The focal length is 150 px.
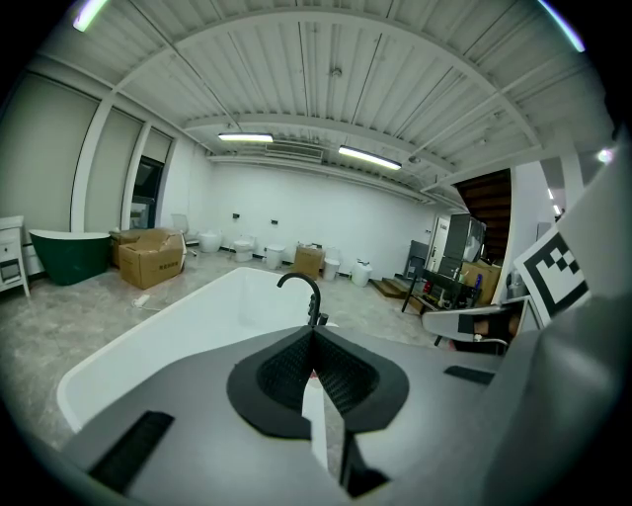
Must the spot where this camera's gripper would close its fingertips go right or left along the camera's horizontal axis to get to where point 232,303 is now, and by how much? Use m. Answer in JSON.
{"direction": "left", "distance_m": 0.596}

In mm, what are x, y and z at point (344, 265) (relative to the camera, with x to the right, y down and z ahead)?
(799, 252, 3578)

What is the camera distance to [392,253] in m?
3.475

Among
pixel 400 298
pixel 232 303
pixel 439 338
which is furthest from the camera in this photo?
pixel 400 298

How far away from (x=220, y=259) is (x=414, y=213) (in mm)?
4740

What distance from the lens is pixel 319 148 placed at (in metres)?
2.510

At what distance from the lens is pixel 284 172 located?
332.4 centimetres

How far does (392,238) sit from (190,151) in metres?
5.210

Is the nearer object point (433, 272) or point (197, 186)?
point (433, 272)

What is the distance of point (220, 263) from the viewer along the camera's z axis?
2.690 metres

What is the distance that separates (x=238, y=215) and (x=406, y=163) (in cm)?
396.1

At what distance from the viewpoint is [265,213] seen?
349.2 cm

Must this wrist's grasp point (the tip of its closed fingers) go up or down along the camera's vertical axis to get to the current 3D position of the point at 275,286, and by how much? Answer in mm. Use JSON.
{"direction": "down", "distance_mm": 201}

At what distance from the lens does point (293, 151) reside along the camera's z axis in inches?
103.25

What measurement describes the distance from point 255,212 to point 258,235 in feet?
1.882

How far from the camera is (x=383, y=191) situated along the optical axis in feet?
10.709

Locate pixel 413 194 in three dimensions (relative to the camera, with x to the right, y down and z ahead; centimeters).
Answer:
(231.6, -138.7, 286.4)

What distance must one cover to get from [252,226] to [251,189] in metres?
0.957

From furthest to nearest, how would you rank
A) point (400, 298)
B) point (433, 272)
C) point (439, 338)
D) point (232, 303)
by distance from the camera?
point (400, 298) → point (433, 272) → point (439, 338) → point (232, 303)

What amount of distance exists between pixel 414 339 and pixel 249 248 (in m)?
3.332

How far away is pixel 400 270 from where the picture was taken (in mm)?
3525

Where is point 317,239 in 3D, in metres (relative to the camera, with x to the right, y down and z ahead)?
(0.144, -0.368, 3.520)

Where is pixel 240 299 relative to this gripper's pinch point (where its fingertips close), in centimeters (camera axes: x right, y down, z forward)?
(-58.2, 31.1, 100.6)

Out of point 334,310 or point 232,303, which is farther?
point 334,310

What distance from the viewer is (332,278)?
10.382 ft

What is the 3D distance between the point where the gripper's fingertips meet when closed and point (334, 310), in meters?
1.918

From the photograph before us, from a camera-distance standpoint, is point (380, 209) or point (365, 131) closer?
point (365, 131)
